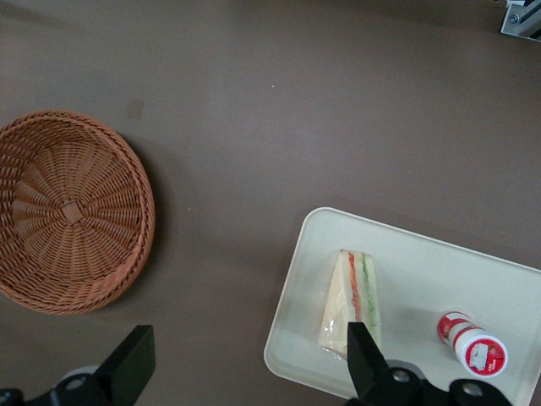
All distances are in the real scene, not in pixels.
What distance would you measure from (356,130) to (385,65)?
3.98 inches

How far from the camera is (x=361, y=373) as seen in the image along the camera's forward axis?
12.4 centimetres

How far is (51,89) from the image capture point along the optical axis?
521 millimetres

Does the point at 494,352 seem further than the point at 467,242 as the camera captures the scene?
No

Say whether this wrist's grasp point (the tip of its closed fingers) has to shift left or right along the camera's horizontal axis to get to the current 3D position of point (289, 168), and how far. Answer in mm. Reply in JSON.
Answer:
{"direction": "right", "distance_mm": 36}

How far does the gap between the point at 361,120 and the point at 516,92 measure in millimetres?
213

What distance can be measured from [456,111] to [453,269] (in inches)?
8.87

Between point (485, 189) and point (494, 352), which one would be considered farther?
point (485, 189)

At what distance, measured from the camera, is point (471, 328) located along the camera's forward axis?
1.328ft

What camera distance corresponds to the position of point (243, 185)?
1.626 ft

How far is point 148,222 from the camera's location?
45.2 centimetres

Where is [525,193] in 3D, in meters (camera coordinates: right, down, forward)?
(0.354, -0.021, 0.457)

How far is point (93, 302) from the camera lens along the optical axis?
465 millimetres

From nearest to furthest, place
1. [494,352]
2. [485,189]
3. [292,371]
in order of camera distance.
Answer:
[494,352] → [485,189] → [292,371]

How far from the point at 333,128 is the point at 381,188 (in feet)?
0.368

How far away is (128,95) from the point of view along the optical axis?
50.9 centimetres

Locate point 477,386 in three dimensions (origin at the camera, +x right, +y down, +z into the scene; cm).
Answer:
(5.9, 5.2, 9.4)

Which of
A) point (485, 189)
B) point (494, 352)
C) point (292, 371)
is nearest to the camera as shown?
point (494, 352)

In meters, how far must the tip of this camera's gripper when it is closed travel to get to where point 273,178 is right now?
0.341

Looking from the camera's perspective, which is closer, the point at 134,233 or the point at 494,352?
the point at 494,352

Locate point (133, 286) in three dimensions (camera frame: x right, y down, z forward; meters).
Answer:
(-0.223, 0.125, 0.520)

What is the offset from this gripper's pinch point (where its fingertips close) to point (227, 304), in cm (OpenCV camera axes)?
(-5.8, 9.6, 34.3)

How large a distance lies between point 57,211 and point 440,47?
24.54 inches

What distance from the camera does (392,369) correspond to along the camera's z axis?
4.29 inches

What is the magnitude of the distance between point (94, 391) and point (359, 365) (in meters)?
0.092

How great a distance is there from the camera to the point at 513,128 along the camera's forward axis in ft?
1.493

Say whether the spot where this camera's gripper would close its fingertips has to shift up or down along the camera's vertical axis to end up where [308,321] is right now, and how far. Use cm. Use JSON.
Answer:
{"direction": "down", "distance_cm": 11.9}
